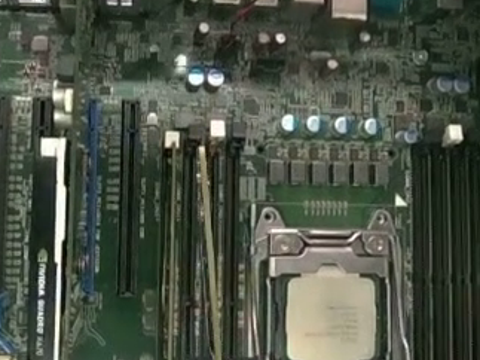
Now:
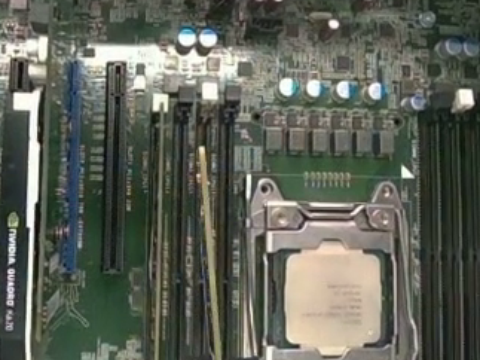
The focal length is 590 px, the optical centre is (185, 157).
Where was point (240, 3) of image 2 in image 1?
[245, 44]
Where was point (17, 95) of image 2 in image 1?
[44, 141]
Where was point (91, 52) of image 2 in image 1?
[107, 90]
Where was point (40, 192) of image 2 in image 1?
[67, 231]
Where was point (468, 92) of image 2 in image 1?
[457, 128]
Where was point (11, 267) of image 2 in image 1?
[40, 298]
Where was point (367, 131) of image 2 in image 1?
[364, 162]
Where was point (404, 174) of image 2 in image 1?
[398, 203]
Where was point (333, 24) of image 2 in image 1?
[332, 64]
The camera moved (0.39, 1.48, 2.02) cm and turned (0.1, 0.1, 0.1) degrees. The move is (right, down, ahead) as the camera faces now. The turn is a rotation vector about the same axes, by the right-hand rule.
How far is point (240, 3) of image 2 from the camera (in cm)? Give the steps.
In image 1: (245, 44)
Lens distortion: small
Corrected for the turn = (245, 44) rotated by (-0.1, -0.1, -0.1) degrees = (244, 45)
Parallax in y = 45 - 3 = 42 px
Pixels from centre = 45 - 157 = -112 px
Depth = (focal length · move down - pixels from centre · move ahead) / parallax = (590 · 1.48 - (-112) · 2.02) / 42 = (873.2 - (-226.24)) / 42 = 1099.44 / 42 = 26.2 cm
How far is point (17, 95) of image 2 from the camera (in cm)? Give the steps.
In image 1: (44, 141)
Lens distortion: small
Corrected for the turn = (44, 141) rotated by (-0.1, -0.1, -0.1) degrees = (43, 142)
Parallax in y = 142 - 95 = 47 px
Pixels from centre = 142 - 157 = -15 px
Depth = (focal length · move down - pixels from centre · move ahead) / parallax = (590 · 1.48 - (-15) · 2.02) / 47 = (873.2 - (-30.3)) / 47 = 903.5 / 47 = 19.2 cm
